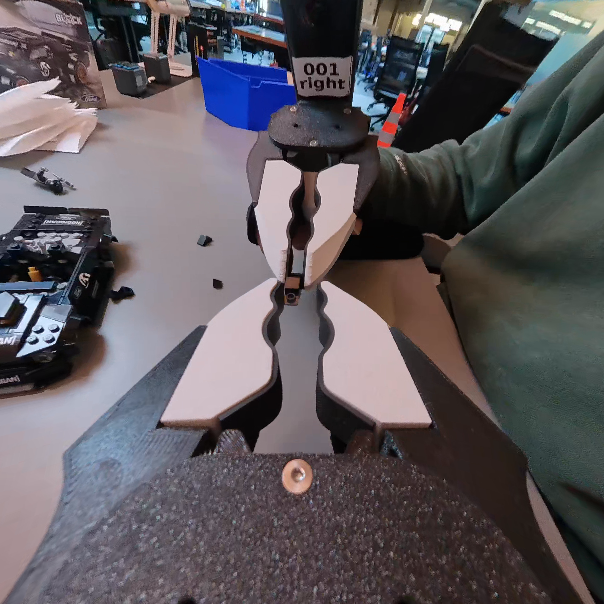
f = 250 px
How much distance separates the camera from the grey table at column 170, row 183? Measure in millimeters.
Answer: approx. 362 mm
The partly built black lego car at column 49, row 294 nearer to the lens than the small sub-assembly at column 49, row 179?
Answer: yes
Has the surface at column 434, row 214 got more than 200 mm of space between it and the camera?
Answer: yes
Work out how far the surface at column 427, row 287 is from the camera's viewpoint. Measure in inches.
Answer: approx. 12.2 in
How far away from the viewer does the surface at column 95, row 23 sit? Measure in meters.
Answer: approx. 2.701 m
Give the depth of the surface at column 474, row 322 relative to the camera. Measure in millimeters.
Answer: approx. 243 mm
